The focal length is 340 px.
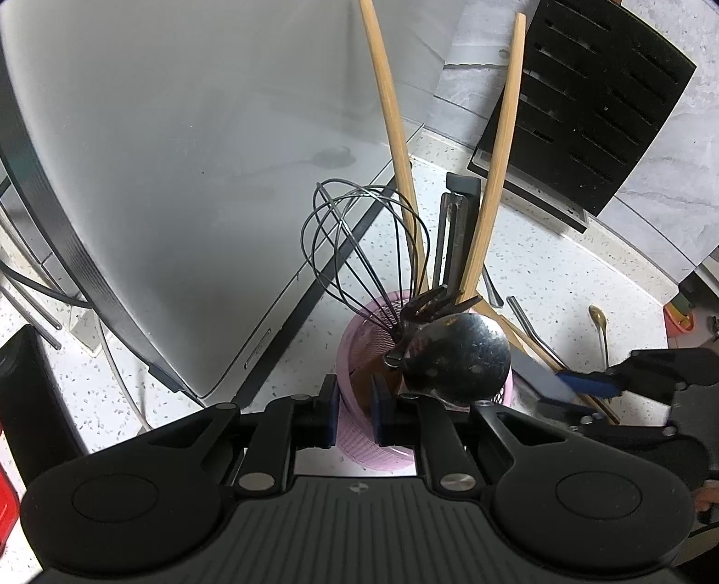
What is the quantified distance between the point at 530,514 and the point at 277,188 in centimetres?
12.3

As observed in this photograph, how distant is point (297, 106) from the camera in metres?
0.101

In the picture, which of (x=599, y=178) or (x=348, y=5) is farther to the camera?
(x=599, y=178)

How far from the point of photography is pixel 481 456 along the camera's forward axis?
76 mm

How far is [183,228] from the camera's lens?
0.264 feet

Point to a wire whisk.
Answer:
(356,242)

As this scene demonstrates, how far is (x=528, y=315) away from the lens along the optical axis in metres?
0.288

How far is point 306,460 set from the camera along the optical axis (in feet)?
0.616

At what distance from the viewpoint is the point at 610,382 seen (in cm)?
19.0

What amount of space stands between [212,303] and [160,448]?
0.200ft

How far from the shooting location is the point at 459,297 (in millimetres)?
152

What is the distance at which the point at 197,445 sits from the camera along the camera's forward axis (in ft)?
0.212

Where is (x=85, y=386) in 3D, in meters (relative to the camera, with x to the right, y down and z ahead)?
(-0.191, 0.066, 0.170)

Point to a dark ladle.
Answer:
(453,356)

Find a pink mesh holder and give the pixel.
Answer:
(356, 435)

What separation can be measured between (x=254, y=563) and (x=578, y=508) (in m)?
0.055

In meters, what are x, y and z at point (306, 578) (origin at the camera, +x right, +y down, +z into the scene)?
(-0.007, 0.040, 0.034)

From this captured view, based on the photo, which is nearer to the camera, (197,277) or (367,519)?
(367,519)

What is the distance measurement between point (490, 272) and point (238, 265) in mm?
253

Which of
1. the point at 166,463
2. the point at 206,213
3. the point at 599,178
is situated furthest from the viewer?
the point at 599,178
